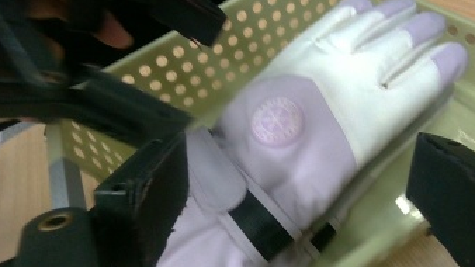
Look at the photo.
(1) Suppose the round embossed lilac badge near x=277, y=118 and the glove near x=360, y=73 swapped spots. In the image, which side of the glove near x=360, y=73 would the round embossed lilac badge near x=277, y=118 then be on: right or left?
Solution: right
(2) To stack the glove near x=360, y=73 on top of the round embossed lilac badge near x=277, y=118, which way across the picture must the glove near x=360, y=73 be moved, left or right?
Solution: left
(3) Reading the photo row by row from the bottom, which of the round embossed lilac badge near x=277, y=118 or the glove near x=360, y=73 would you reach first?
Solution: the round embossed lilac badge
(4) After turning the picture upside down, would the glove near x=360, y=73 end up nearer the top edge than the round embossed lilac badge near x=277, y=118?
Solution: no
